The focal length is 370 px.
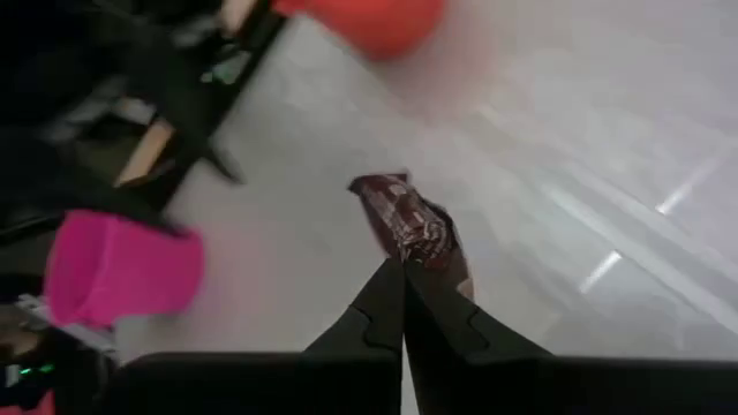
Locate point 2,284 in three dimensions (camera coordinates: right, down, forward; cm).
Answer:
(-49.3, 10.1, 49.7)

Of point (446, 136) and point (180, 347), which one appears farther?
point (180, 347)

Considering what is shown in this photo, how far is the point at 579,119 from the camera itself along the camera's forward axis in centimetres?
25.5

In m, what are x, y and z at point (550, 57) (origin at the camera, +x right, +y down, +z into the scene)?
(0.135, -0.114, 0.277)

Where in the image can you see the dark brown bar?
(429, 259)

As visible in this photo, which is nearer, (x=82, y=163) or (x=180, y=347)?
(x=82, y=163)

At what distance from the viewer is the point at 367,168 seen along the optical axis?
0.35 m

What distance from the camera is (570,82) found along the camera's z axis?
26.4cm

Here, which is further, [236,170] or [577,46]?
[236,170]

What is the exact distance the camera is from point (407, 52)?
1.173ft

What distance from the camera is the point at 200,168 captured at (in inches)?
20.71

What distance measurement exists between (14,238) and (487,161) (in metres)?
0.56

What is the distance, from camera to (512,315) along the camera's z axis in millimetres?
251

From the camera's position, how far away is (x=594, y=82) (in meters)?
0.26

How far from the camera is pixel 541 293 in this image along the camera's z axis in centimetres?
24.4

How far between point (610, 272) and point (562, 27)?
0.18 m

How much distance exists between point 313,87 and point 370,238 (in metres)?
0.20

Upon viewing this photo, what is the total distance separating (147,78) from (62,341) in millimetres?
686
